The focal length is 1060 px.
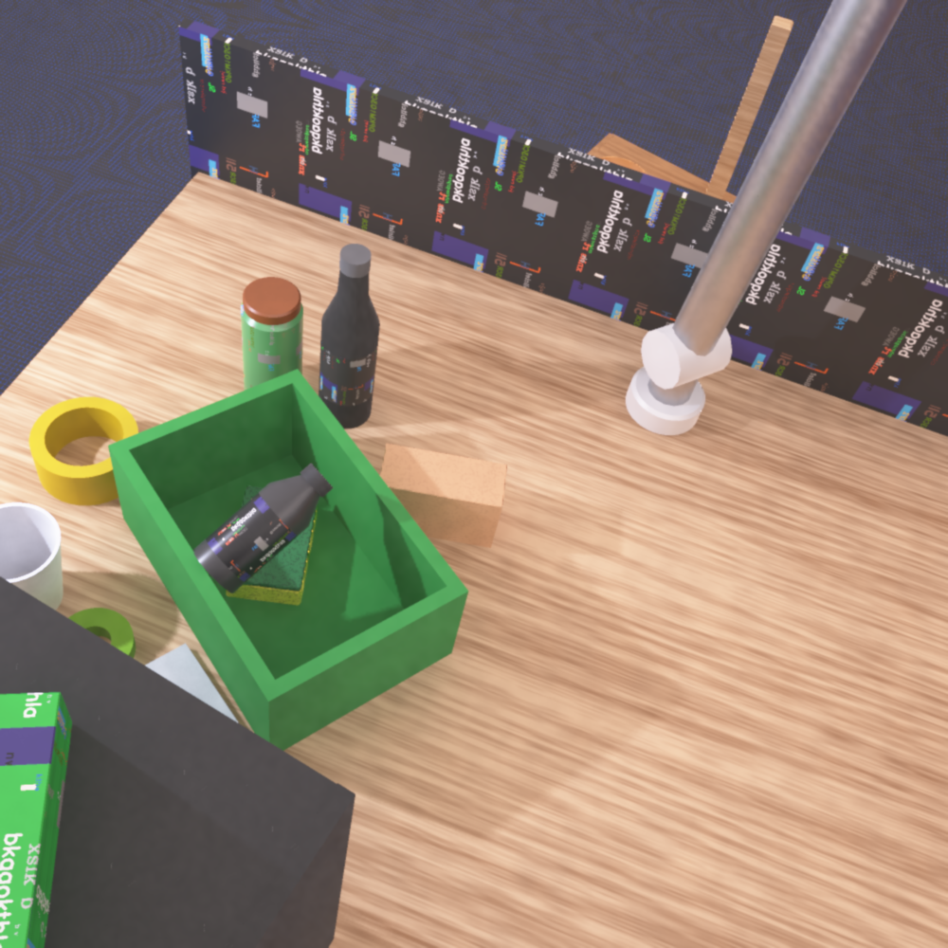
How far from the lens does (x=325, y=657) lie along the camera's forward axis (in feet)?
2.90

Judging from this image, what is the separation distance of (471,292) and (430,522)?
0.38 meters

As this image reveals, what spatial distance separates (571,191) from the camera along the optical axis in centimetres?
123.4

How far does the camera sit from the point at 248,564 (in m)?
0.92

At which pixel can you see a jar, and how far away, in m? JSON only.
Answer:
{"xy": [271, 330], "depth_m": 1.078}

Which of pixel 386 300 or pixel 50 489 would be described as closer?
pixel 50 489

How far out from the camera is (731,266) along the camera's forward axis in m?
1.05

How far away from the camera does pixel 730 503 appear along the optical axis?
1200mm

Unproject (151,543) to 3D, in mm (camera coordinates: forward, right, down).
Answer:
(1003, -305, 66)

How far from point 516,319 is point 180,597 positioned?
1.842ft

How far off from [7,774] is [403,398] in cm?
74.0

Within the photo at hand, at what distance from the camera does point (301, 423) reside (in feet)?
3.55

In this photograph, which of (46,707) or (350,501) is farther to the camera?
(350,501)

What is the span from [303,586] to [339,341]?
0.25 metres

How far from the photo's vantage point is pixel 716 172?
2266 mm

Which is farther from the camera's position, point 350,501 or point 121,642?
point 350,501

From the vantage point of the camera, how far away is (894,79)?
3565 mm

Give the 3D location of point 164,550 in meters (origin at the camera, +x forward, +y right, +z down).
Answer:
(0.960, -0.280, 0.069)
